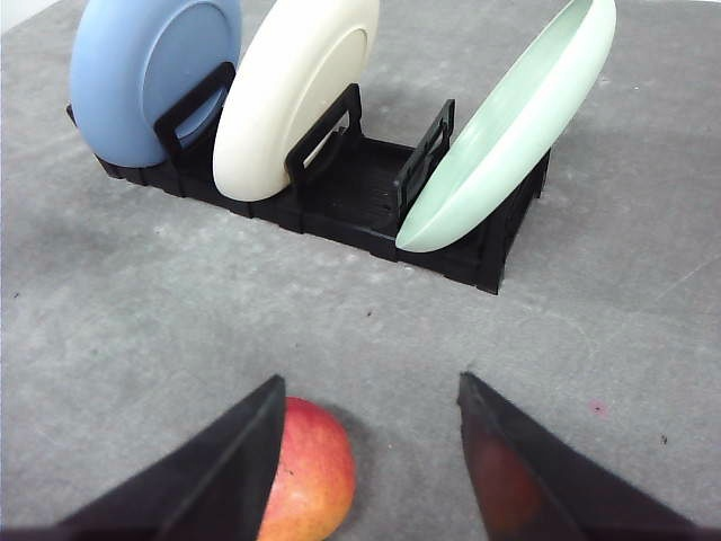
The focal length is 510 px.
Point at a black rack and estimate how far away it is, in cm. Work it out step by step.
Location: (354, 196)
Opposite edges: (302, 232), (346, 89)
Apparent span = sqrt((346 - 302)^2 + (232 - 89)^2) = 150 px
Real span ≈ 12.1 cm
Distance from the camera = focal length * real span / apparent span = 510 * 12.1 / 150 = 41.1 cm
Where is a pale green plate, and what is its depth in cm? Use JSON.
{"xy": [534, 102], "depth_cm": 23.9}
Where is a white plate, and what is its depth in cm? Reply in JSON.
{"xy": [311, 45], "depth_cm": 31.7}
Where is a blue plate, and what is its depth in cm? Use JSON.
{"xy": [141, 51], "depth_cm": 37.0}
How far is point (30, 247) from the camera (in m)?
0.456
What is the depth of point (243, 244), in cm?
42.7
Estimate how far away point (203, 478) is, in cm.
7.9
